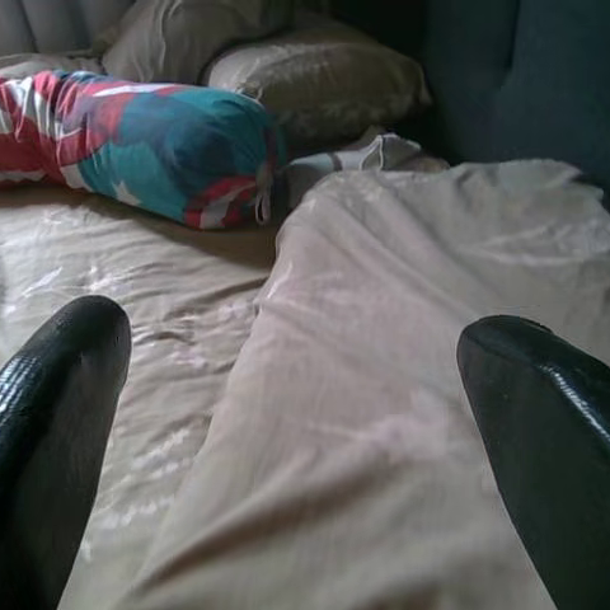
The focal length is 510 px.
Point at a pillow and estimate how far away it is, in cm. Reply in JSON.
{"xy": [192, 155], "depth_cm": 69.4}
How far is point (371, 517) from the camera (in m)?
0.299
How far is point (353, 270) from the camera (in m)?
0.505
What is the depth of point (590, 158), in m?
0.583
